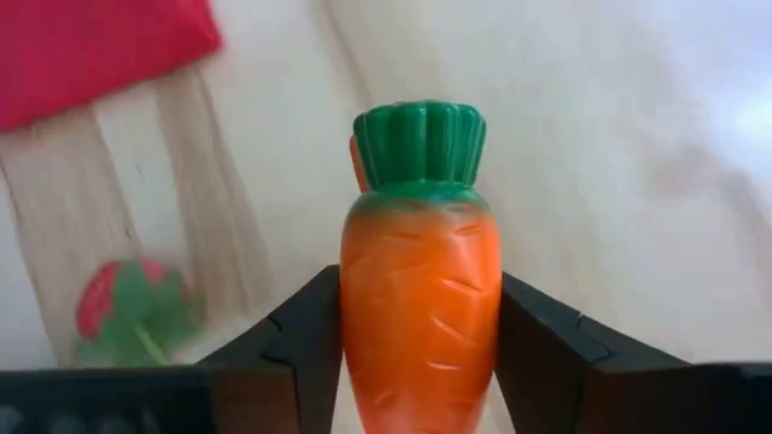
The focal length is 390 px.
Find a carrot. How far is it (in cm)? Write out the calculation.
Location: (419, 248)
Edges: (341, 267), (499, 267)
Apparent span = 499 - 341 = 158 px
Physical span ≈ 3.4 cm
Depth = focal length · physical span / apparent span = 390 · 3.4 / 158 = 8.4 cm
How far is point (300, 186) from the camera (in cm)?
15.6
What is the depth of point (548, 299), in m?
0.08
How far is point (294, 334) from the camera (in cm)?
6.6
